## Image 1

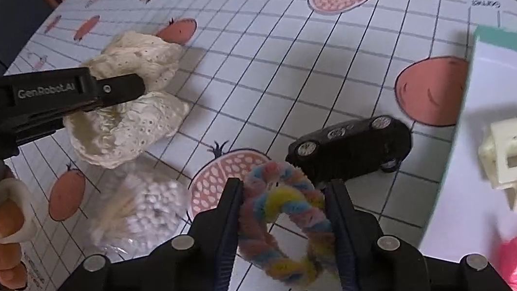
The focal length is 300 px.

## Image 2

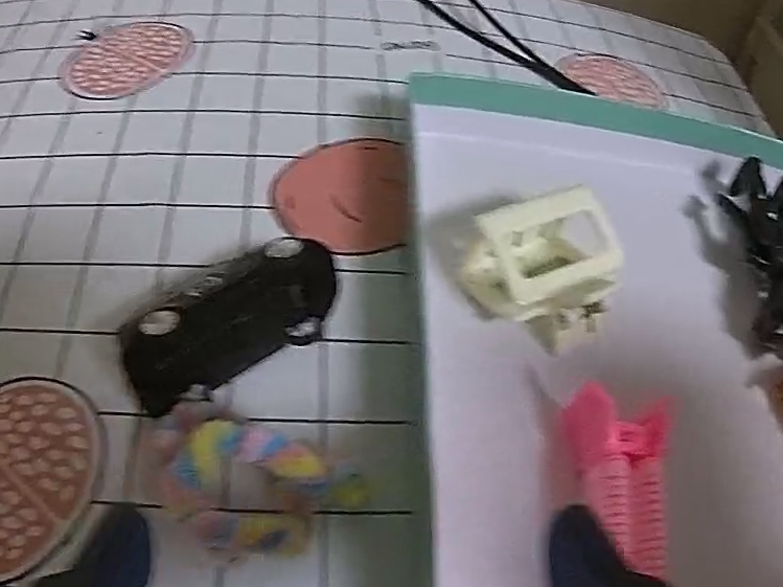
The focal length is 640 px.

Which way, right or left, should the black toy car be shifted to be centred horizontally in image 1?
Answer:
left
